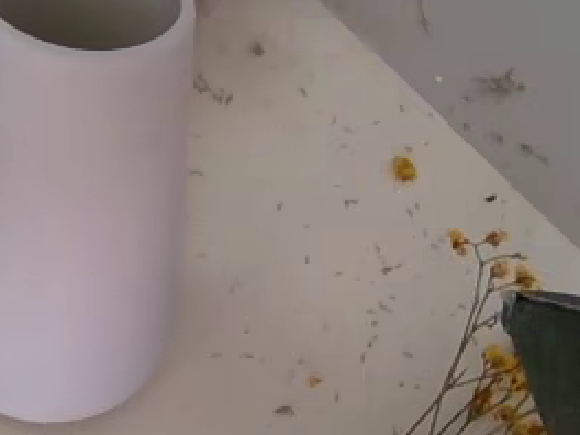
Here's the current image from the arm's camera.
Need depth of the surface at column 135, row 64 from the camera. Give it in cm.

19.9

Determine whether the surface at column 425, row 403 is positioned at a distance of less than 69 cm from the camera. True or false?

true

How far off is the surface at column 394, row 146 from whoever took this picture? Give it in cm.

43.4

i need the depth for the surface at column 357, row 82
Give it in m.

0.462

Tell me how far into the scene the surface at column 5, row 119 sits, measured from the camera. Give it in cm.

20.6

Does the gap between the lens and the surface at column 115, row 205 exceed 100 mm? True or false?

true

